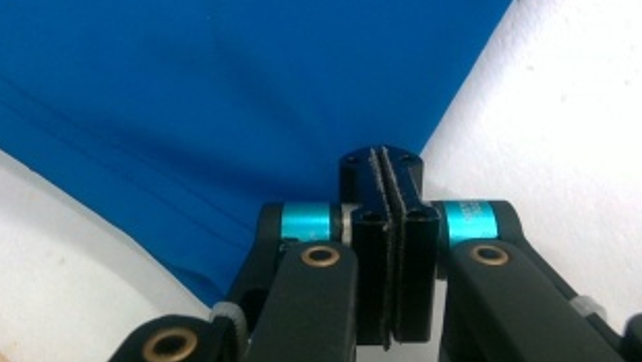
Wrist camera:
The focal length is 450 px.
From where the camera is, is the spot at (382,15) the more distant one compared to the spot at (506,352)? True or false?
true
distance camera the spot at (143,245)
The z-distance from the camera to the spot at (143,245) is 0.165 meters.
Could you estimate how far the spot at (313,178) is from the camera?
The spot at (313,178) is at a depth of 0.159 meters.
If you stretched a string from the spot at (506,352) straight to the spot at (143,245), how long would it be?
Taking depth into account, the spot at (506,352) and the spot at (143,245) are 0.140 meters apart.
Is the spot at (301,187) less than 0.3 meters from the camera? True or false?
true
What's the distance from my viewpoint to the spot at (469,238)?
The camera depth at the spot at (469,238) is 0.085 meters.
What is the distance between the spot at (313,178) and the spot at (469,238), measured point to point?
The 3D distance between the spot at (313,178) and the spot at (469,238) comes to 0.081 meters.
